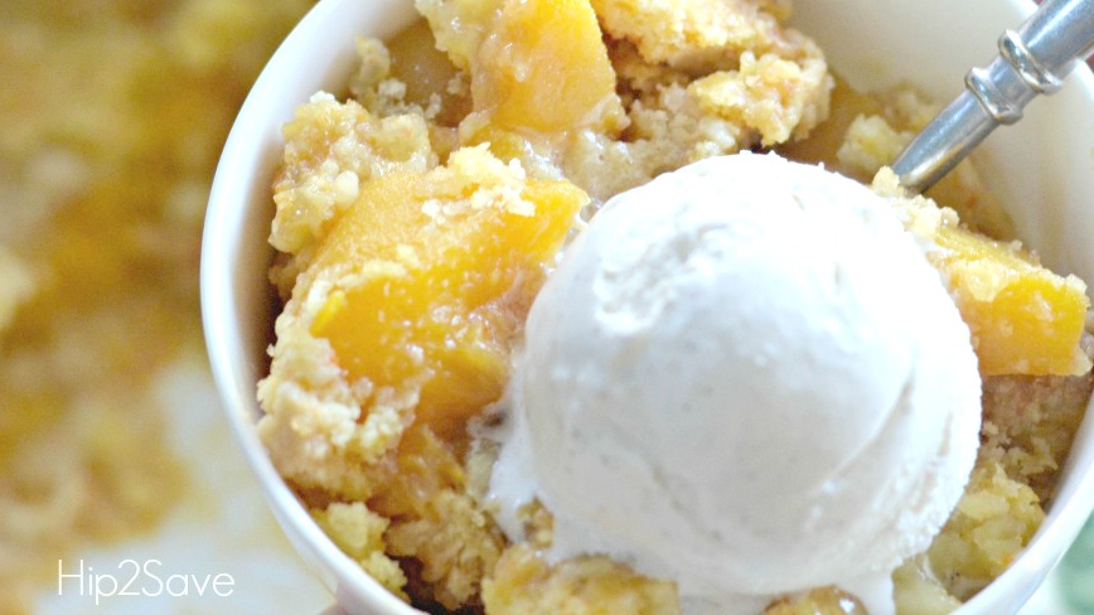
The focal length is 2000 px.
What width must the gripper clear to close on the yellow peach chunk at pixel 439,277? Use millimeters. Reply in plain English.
The yellow peach chunk at pixel 439,277 is roughly 31 mm across.

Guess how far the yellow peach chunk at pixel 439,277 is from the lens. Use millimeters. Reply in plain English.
The yellow peach chunk at pixel 439,277 appears at a camera distance of 239 mm.

